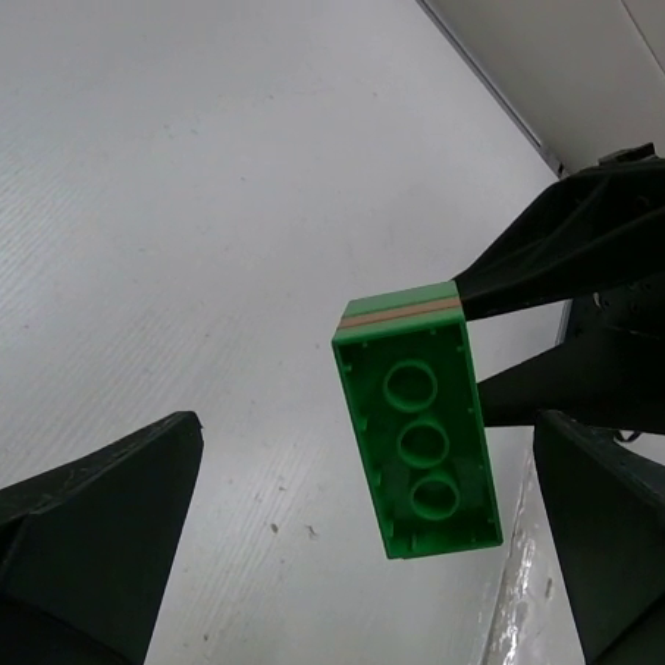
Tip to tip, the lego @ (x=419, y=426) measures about 6.9 cm.
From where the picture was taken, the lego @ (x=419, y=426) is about 14.0 cm away.
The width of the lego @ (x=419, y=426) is 3.0 cm.
